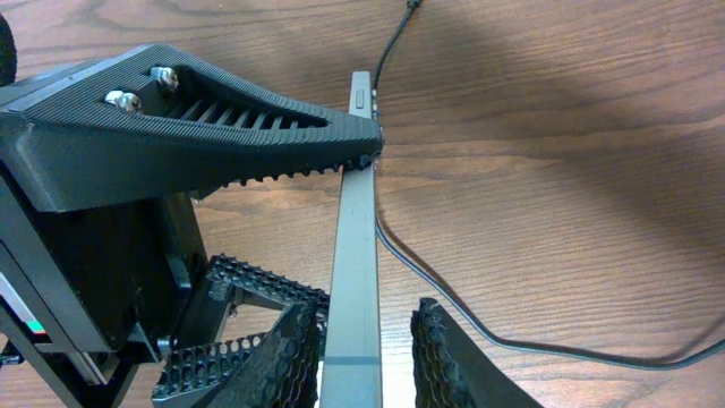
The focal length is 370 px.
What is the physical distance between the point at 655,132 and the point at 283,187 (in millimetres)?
326

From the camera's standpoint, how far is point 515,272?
301 millimetres

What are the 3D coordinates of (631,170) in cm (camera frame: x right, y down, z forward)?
(22.9, -2.7, 30.7)

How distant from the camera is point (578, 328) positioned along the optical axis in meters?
0.288

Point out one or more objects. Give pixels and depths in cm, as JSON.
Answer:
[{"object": "charger", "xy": [357, 261], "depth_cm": 8.0}]

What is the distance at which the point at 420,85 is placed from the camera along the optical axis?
341 millimetres

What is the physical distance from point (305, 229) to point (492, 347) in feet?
0.598

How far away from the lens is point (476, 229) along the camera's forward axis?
1.020ft

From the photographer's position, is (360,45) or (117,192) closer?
(117,192)

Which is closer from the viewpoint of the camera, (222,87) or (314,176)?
(222,87)

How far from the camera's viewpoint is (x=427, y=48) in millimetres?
348

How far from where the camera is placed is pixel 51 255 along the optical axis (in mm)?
79

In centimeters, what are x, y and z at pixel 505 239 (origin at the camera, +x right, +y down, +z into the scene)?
(12.2, 3.1, 30.7)

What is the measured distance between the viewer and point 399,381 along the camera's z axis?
0.295 metres

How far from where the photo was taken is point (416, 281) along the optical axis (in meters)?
0.308

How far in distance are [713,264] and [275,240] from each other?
35.4 centimetres

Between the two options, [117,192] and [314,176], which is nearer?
[117,192]

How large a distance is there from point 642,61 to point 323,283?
344mm
